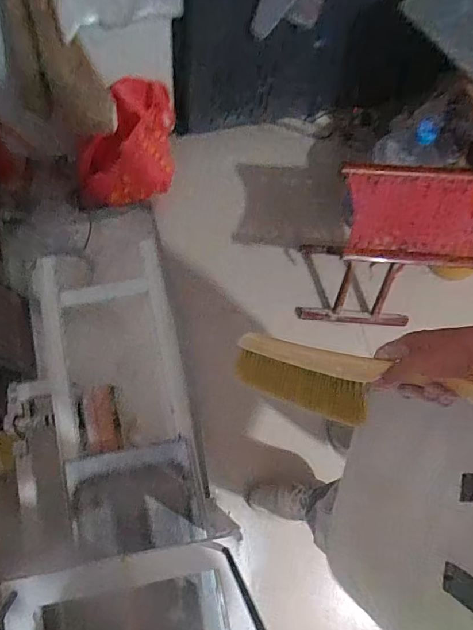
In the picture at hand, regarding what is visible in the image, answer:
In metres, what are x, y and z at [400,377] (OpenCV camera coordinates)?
(0.198, 0.081, 0.559)

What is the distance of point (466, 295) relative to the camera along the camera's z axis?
81.75 inches

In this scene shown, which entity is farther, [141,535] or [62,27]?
[62,27]

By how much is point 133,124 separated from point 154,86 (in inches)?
4.78

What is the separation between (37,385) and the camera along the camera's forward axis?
3.580 feet

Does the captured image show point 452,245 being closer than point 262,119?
Yes

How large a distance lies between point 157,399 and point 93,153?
77.4 centimetres

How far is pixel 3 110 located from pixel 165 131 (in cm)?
49.4

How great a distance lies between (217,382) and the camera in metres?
1.39

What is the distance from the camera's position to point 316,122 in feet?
6.04

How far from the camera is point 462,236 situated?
3.881ft

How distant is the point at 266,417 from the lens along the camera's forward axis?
1349 mm

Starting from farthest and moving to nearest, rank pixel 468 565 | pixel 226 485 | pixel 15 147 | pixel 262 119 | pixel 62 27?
pixel 262 119, pixel 15 147, pixel 226 485, pixel 62 27, pixel 468 565

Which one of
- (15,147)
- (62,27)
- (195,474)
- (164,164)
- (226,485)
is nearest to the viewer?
(195,474)

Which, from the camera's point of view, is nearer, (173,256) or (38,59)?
(38,59)

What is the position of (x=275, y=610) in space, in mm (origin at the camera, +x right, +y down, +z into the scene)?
(104, 812, 1121)

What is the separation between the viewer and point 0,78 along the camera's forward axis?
1165 millimetres

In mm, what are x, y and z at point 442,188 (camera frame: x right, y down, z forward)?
(515, -310, 1232)

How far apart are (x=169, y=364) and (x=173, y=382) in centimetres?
5.6

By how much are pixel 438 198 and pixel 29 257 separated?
3.953 feet

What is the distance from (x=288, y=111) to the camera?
1.82m

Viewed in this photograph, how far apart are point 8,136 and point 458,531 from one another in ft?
4.96

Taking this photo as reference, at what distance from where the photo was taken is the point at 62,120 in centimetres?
132.4
